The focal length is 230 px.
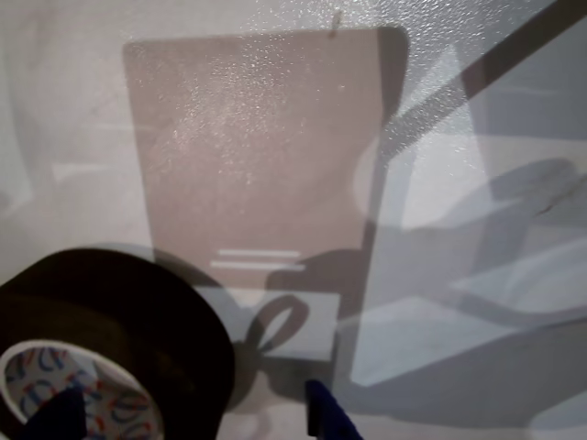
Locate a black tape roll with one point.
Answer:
[138, 321]

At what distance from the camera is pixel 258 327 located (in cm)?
12.7

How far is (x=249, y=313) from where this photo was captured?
12.3 centimetres

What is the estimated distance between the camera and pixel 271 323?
4.91 inches

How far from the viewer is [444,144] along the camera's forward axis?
8.1 centimetres

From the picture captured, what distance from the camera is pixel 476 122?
7.7 cm

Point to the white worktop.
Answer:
(276, 137)

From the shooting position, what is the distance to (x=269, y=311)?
121 millimetres
